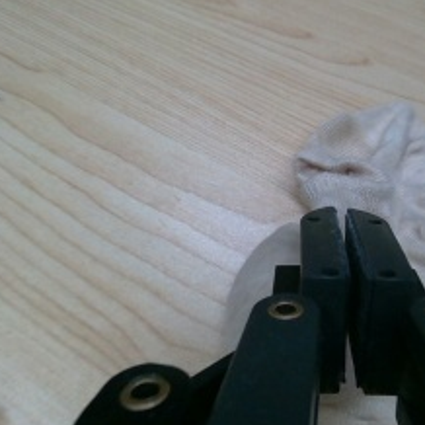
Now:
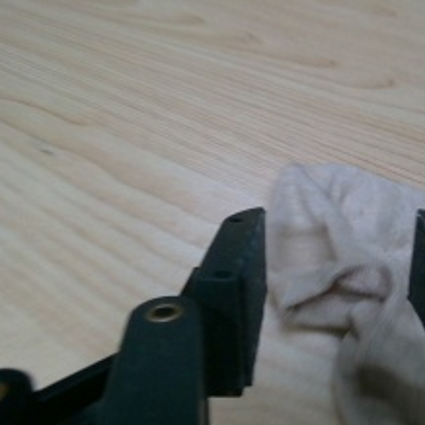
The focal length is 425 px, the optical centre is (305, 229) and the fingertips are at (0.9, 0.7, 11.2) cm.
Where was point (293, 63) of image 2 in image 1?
[268, 31]
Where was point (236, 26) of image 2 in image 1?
out of view
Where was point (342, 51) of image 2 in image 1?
[319, 24]
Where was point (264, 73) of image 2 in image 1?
[237, 37]
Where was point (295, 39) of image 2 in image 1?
[272, 7]
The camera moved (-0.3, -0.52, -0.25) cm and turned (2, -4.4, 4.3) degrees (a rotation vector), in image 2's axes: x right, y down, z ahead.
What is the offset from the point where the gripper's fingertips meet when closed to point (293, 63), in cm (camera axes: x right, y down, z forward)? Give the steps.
Same point in image 1: (268, 31)
Lens distortion: small, but the shift is too small to rely on once the turn is undone
Depth ≈ 22.2 cm
Right of the camera = (x − centre x) × depth ÷ focal length = (293 − 305) × 22.2 ÷ 425 = -0.6 cm
Down from the camera = (y − centre y) × depth ÷ focal length = (63 − 229) × 22.2 ÷ 425 = -8.7 cm
Offset = (right, down, depth) − fingertips = (-0.6, -8.7, 22.2) − (0.9, 0.7, 11.2) = (-1.5, -9.4, 11.0) cm
Would closing now pinch that exact spot? no
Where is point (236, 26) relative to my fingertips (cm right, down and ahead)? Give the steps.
Same point in image 1: out of view, so can't triangulate
Depth ≈ 24.0 cm
Right of the camera = (x − centre x) × depth ÷ focal length = (236 − 305) × 24.0 ÷ 425 = -3.9 cm
Down from the camera = (y − centre y) × depth ÷ focal length = (26 − 229) × 24.0 ÷ 425 = -11.5 cm
Offset = (right, down, depth) − fingertips = (-3.9, -11.5, 24.0) − (0.9, 0.7, 11.2) = (-4.8, -12.2, 12.8) cm
Would closing now pinch that exact spot? no
